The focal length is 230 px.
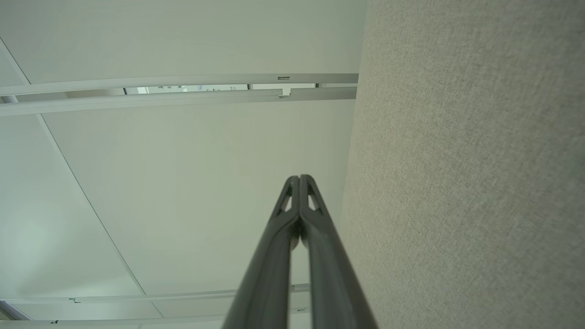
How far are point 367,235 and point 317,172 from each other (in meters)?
0.519

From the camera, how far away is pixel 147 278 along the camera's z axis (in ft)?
3.554

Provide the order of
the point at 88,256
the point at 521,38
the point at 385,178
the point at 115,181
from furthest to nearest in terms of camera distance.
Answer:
the point at 88,256 → the point at 115,181 → the point at 385,178 → the point at 521,38

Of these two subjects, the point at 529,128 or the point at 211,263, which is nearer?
the point at 529,128

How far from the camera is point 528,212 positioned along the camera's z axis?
0.115m

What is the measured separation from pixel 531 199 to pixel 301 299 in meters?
1.248

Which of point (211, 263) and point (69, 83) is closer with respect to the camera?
point (69, 83)

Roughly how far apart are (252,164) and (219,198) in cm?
20.2

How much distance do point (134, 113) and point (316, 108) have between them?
57.5 centimetres

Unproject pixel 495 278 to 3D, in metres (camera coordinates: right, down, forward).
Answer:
(0.126, 0.071, 0.135)

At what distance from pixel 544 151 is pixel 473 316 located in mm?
122

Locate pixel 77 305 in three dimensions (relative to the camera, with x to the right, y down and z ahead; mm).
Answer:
(-1165, 770, 1154)

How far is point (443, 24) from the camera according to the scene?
0.170 m

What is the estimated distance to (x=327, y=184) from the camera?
88.2 centimetres

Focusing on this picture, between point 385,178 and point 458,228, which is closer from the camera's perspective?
point 458,228

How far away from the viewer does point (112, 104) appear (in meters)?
0.667

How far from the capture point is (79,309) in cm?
117.2

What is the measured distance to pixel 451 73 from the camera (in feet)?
0.541

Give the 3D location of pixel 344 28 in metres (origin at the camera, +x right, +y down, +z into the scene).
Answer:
(0.145, -0.380, 0.624)

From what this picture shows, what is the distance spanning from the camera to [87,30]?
1.926 feet

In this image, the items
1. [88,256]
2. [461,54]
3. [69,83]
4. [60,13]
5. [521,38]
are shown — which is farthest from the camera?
[88,256]

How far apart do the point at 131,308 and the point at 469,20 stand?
1.687m

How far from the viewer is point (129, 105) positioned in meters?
0.677
